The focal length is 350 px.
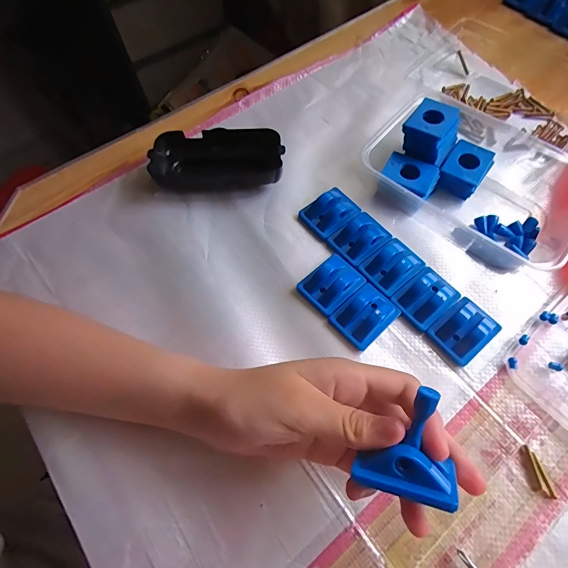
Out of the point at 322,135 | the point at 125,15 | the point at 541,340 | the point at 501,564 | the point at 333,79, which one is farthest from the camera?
the point at 125,15

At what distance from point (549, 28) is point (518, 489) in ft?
1.64

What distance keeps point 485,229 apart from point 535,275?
5.2 centimetres

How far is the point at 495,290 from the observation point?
26.7cm

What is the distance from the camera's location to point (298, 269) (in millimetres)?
279

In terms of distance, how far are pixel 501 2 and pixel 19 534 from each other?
802 mm

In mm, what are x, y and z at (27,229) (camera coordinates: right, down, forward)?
(-215, -45, 304)

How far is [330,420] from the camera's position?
0.539 feet

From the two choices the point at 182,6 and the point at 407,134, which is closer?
the point at 407,134

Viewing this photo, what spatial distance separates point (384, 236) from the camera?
280 mm

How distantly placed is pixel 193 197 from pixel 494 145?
287mm

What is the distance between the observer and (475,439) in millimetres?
221

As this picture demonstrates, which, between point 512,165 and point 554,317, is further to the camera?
point 512,165

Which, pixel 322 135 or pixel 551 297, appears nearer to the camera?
pixel 551 297

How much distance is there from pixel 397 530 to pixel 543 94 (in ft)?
1.41

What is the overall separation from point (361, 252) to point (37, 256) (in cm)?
26.1

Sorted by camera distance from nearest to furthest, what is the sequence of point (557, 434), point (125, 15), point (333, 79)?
point (557, 434)
point (333, 79)
point (125, 15)

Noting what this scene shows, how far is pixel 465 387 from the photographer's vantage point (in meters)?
0.24

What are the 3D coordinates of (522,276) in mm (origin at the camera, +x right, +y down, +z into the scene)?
(188, -6, 274)

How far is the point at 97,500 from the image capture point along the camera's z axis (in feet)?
0.70

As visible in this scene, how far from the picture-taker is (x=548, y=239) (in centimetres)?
28.5

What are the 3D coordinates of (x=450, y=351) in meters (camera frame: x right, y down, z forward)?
(0.117, 0.047, 0.243)

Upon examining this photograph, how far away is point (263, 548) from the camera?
19.9 centimetres
